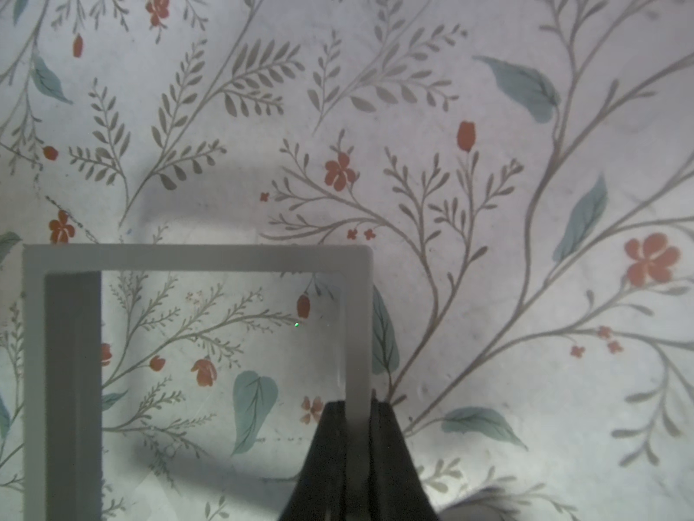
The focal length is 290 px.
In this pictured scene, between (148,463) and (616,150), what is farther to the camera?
(148,463)

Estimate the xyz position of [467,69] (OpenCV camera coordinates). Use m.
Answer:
(0.044, -0.065, 0.103)

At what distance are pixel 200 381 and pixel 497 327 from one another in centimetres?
12.3

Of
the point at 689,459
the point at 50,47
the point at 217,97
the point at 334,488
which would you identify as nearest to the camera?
the point at 334,488

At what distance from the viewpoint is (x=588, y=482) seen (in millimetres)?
95

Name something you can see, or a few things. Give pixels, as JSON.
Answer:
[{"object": "grey brooch box", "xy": [197, 258]}]

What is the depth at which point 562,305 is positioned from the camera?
9.6 centimetres

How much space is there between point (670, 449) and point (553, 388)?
0.036 meters

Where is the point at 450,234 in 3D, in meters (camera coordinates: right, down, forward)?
(0.038, -0.009, 0.105)

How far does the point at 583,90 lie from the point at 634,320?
0.239 feet

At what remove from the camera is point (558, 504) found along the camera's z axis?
97 millimetres

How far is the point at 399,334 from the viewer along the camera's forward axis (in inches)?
4.31

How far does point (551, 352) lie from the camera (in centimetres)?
9.7

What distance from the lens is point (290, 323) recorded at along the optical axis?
0.120 meters

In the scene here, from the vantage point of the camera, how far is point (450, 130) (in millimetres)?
105

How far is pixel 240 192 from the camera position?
125 millimetres

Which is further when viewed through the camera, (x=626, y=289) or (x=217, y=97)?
(x=217, y=97)

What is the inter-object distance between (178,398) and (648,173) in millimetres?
196
